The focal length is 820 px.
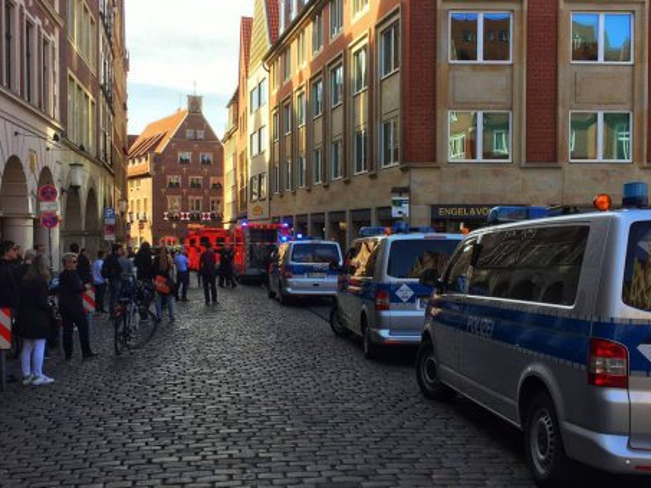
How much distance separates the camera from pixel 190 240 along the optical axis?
45.8m

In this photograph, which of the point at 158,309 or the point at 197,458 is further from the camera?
the point at 158,309

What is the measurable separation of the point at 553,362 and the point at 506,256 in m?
1.47

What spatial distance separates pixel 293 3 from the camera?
44.9 m

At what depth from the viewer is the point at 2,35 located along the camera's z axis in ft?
63.5

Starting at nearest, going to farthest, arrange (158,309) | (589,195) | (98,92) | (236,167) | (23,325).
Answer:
(23,325) → (158,309) → (589,195) → (98,92) → (236,167)

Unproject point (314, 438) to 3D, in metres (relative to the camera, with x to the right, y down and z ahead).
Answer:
(-0.10, 1.63, 6.89)

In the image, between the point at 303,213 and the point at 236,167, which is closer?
the point at 303,213

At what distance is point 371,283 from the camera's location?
38.3 feet

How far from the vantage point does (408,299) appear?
11.2 m

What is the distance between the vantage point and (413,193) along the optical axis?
26445 mm

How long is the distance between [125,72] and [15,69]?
48.4m

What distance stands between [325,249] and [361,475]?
58.2 feet

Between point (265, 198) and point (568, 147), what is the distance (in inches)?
1150

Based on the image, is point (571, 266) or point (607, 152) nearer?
point (571, 266)

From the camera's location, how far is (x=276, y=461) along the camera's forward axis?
6140mm

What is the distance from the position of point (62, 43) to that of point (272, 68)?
2473 cm

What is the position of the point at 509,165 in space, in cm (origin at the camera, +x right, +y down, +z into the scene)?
(588, -250, 2631)

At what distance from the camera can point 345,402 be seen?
855 cm

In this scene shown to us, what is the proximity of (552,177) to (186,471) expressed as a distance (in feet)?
73.1

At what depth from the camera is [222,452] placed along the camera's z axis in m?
6.42

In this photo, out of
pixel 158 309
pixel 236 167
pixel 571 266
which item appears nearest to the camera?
pixel 571 266

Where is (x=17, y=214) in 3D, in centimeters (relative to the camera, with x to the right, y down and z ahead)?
(-799, -77, 2137)
